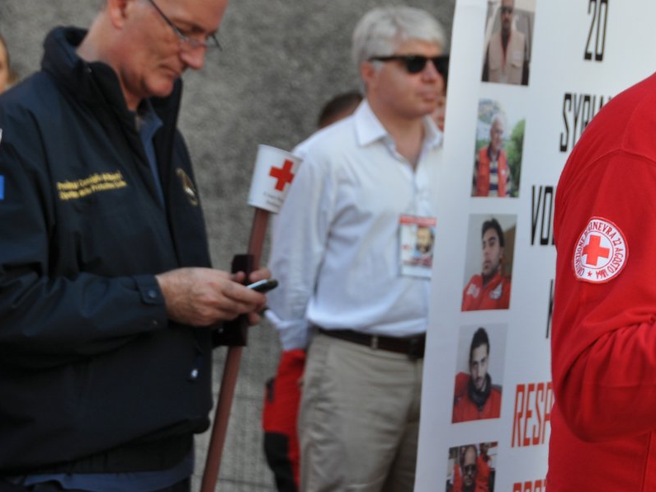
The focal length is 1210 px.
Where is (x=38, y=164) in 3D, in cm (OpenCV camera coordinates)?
(-68, -19, 288)

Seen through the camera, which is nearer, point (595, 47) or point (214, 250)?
point (595, 47)

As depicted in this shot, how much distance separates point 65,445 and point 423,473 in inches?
34.1

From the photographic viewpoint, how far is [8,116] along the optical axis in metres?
2.92

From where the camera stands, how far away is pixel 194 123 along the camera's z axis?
6602 millimetres

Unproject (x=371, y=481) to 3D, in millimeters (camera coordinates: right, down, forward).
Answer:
(170, 906, 4708)

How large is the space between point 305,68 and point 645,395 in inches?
193

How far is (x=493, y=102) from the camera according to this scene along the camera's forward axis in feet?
9.86

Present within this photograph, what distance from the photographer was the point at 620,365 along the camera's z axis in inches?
66.8

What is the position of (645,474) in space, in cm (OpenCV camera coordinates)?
(49, 35, 187)

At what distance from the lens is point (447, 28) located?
20.6 feet

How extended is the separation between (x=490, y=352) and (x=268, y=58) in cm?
368

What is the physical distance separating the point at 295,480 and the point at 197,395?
2.00 m

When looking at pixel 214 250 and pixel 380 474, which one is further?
pixel 214 250

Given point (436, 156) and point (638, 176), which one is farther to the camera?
point (436, 156)

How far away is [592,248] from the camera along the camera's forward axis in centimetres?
179

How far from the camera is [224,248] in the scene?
6541 millimetres

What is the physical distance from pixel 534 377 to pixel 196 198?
106 cm

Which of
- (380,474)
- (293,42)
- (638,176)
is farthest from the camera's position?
(293,42)

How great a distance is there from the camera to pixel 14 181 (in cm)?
284

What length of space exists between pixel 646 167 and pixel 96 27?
1881 millimetres

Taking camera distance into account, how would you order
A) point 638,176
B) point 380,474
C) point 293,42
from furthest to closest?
point 293,42 → point 380,474 → point 638,176

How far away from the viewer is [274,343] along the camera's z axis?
634 cm
